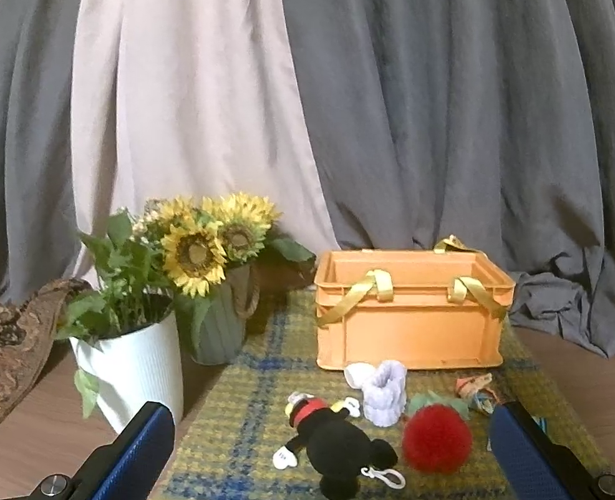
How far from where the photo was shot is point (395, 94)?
60.6 cm

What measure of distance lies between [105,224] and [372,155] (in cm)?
55.1

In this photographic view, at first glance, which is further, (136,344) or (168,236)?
(168,236)

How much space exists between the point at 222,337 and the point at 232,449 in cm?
21.4

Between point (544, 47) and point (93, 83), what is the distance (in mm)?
821

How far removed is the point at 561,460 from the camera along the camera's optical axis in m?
0.064

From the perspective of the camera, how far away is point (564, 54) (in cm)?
47.8

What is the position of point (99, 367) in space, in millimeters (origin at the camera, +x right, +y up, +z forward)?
(-229, -121, 360)

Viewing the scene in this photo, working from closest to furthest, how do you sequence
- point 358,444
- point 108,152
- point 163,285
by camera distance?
point 358,444
point 163,285
point 108,152

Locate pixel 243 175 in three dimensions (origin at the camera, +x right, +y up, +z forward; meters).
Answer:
(-0.115, 0.135, 0.676)

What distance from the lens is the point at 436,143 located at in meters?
0.637

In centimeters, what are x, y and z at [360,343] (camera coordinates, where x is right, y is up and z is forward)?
(7.6, -13.4, 54.2)

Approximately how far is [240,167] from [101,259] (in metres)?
0.351

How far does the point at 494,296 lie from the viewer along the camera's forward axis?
491mm

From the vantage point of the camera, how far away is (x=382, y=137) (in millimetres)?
616

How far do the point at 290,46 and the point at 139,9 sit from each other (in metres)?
0.306

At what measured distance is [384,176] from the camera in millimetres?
638

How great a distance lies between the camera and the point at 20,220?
66.4cm

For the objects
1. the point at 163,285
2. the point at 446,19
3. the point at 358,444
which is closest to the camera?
the point at 358,444

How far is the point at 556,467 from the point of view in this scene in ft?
0.206

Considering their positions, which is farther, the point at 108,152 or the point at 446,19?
the point at 108,152

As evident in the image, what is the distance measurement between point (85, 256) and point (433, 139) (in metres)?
0.736
